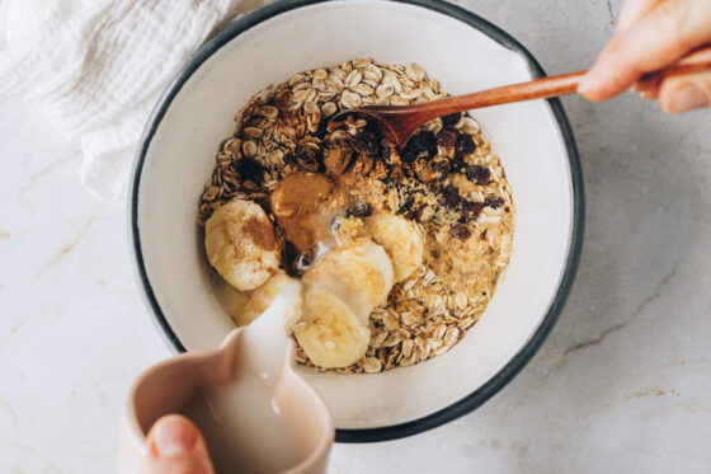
[request] What's the banana slice at (x=241, y=244)'s width?
[reply] 3.5 cm.
